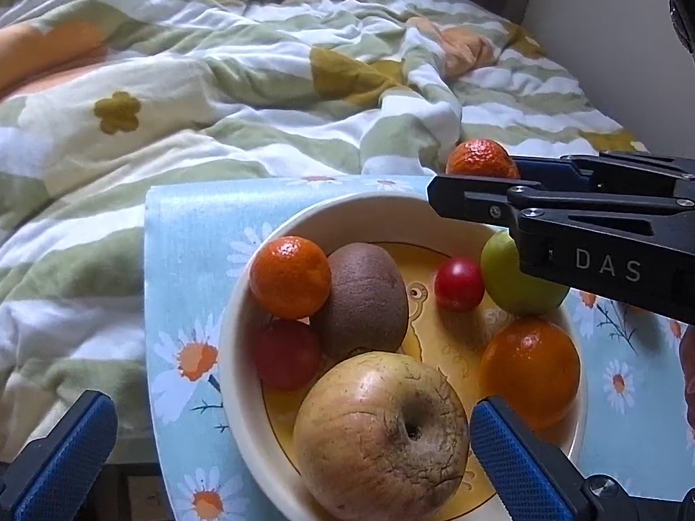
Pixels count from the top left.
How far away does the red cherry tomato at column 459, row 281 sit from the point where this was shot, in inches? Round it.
9 in

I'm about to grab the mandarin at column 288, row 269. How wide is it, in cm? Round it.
4 cm

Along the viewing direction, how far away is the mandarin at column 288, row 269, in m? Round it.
0.18 m

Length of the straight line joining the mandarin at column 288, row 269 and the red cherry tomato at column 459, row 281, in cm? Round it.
10 cm

